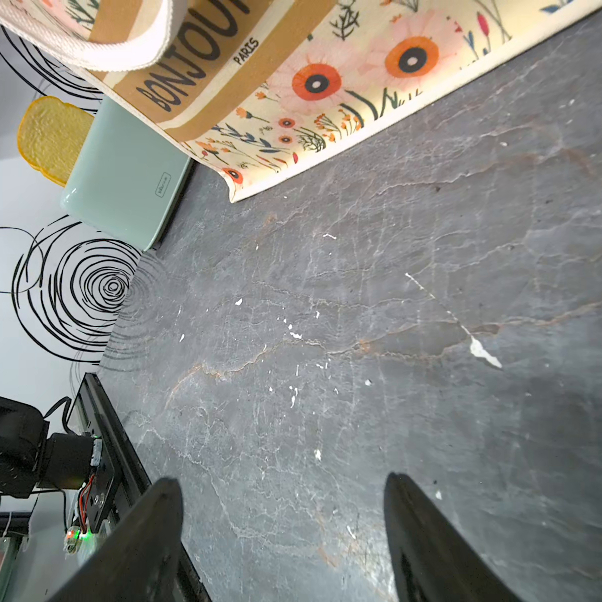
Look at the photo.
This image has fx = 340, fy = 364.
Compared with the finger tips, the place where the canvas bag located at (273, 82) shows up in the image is higher.
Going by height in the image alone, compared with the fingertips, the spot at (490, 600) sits lower.
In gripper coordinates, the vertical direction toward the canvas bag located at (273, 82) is up.
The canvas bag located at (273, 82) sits 9 in from the gripper's fingertips.
